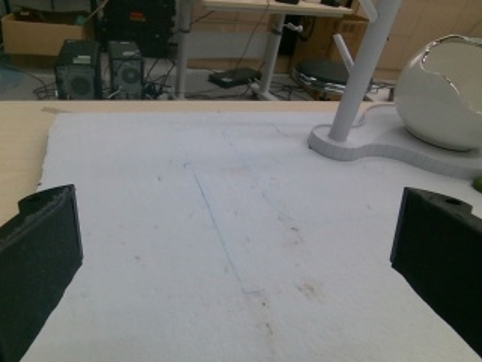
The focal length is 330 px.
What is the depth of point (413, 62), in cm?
36.4
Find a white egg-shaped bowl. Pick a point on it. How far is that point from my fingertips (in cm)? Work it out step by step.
Where the fingertips would meet: pixel (231, 202), depth ≈ 11.4 cm
White egg-shaped bowl: pixel (470, 122), depth ≈ 32.6 cm
Forward = object depth - fingertip depth = 32.6 - 11.4 = 21.2 cm
Right of the fingertips ≈ 25.9 cm
Down from the fingertips ≈ -6.6 cm
Straight-line distance = √(forward² + right² + down²) = √(21.2² + 25.9² + (-6.6)²) = 34.1 cm
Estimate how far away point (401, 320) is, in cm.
19.9
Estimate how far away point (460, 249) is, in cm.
7.1
